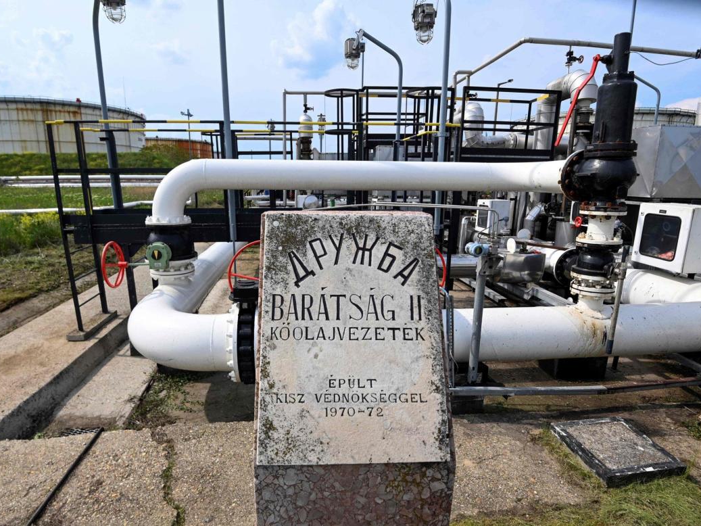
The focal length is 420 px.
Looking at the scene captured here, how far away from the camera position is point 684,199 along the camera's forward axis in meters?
5.09

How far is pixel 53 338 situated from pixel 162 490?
10.7ft

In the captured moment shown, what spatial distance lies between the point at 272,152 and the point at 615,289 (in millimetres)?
6858

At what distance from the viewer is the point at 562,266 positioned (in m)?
5.00

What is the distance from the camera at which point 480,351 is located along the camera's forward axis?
3618 millimetres

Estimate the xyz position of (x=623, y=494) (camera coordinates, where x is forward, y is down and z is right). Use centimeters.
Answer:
(260, 140, 165)

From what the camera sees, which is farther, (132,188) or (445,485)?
(132,188)

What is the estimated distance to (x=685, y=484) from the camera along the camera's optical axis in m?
2.73

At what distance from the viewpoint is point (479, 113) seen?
1218 cm

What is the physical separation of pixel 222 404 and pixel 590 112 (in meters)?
6.08

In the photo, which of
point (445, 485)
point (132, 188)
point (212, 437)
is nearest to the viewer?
point (445, 485)

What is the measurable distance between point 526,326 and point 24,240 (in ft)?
36.0

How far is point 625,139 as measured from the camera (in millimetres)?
3254

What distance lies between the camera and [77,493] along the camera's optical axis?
8.44 feet

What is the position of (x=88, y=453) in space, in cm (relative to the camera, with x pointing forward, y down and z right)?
(294, 136, -186)

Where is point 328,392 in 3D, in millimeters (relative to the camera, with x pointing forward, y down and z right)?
(1842, 567, -99)

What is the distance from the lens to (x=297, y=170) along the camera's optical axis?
3936mm

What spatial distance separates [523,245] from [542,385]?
1477mm

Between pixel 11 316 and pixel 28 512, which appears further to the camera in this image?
pixel 11 316

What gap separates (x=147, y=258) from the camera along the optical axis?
393cm

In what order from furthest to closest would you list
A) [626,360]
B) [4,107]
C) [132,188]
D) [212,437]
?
[4,107] → [132,188] → [626,360] → [212,437]

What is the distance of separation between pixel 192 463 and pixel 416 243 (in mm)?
2232

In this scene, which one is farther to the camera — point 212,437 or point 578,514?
point 212,437
